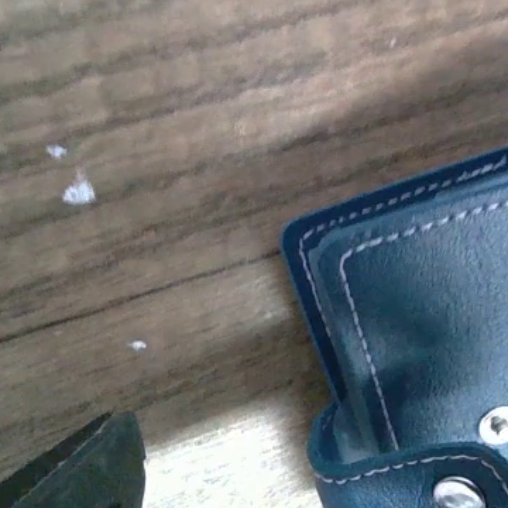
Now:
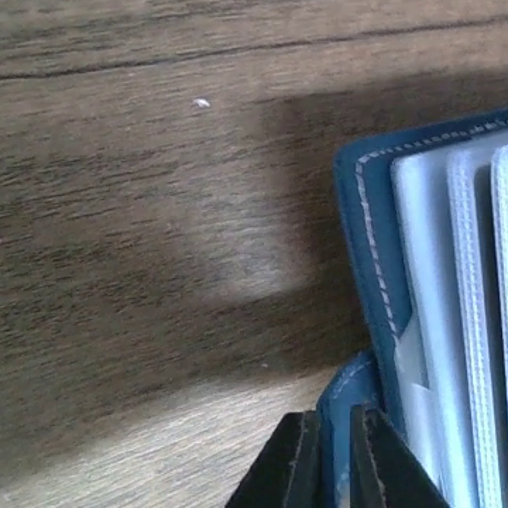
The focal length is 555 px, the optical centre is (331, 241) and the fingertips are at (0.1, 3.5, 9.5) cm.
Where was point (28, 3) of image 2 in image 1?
out of view
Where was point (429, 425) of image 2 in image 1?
out of view
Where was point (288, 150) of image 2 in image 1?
[237, 372]
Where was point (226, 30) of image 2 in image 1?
[158, 267]
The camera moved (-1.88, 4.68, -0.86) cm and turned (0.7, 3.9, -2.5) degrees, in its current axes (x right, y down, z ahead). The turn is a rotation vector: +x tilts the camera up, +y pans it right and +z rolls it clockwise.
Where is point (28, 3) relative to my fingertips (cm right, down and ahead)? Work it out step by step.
Same point in image 1: out of view, so can't triangulate
Depth ≈ 9.5 cm
Right of the camera = (x − centre x) × depth ÷ focal length = (28 − 331) × 9.5 ÷ 555 = -5.2 cm
Down from the camera = (y − centre y) × depth ÷ focal length = (3 − 241) × 9.5 ÷ 555 = -4.1 cm
From the fingertips = (right, down, depth) − fingertips = (-5.2, -4.1, 9.5) − (0.1, 3.5, 9.5) = (-5.3, -7.6, 0.0) cm
If I closed now, would that point be between the fingertips? no
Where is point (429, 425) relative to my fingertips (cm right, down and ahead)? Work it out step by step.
Same point in image 1: out of view, so can't triangulate
Depth ≈ 10.9 cm
Right of the camera = (x − centre x) × depth ÷ focal length = (429 − 331) × 10.9 ÷ 555 = 1.9 cm
Down from the camera = (y − centre y) × depth ÷ focal length = (425 − 241) × 10.9 ÷ 555 = 3.6 cm
From the fingertips = (right, down, depth) − fingertips = (1.9, 3.6, 10.9) − (0.1, 3.5, 9.5) = (1.8, 0.1, 1.4) cm
If I closed now, would that point be between the fingertips? maybe
